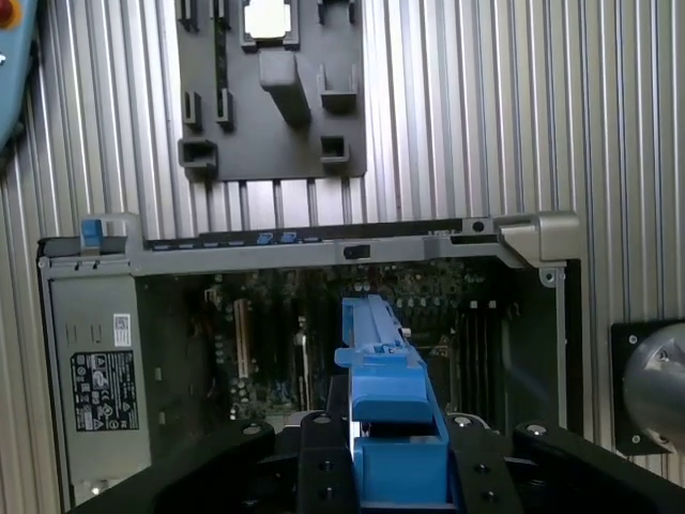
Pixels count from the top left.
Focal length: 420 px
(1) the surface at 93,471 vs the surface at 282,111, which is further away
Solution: the surface at 282,111
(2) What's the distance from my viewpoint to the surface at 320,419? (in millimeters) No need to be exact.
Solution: ~104 mm
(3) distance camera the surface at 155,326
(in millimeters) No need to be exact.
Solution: ~352 mm
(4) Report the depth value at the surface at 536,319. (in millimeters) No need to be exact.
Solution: ~372 mm
